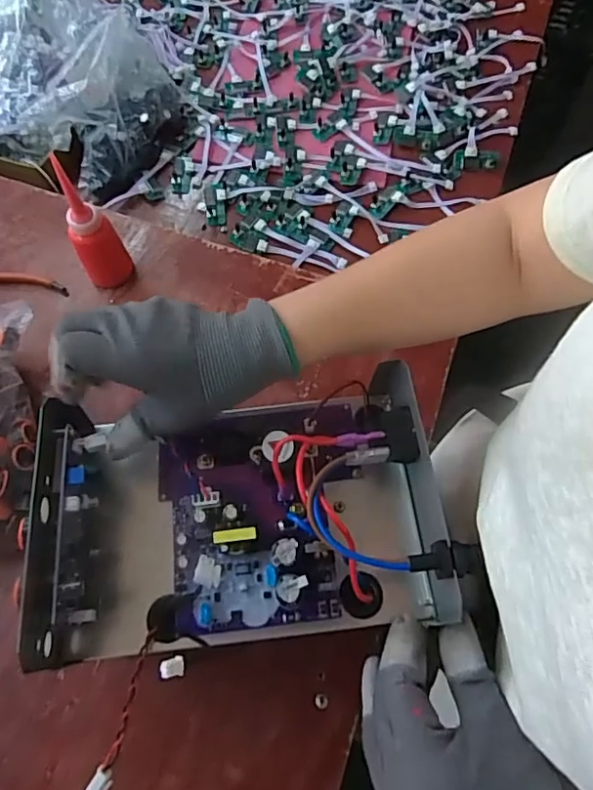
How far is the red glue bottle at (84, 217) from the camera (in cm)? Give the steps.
Edge pixels: (50, 154), (122, 287)
True span ≈ 14.9 cm
Span in pixels = sqrt((122 - 50)^2 + (287 - 154)^2) = 151 px
Focal length ≈ 550 px
Depth = focal length * true span / span in pixels = 550 * 14.9 / 151 = 54.3 cm
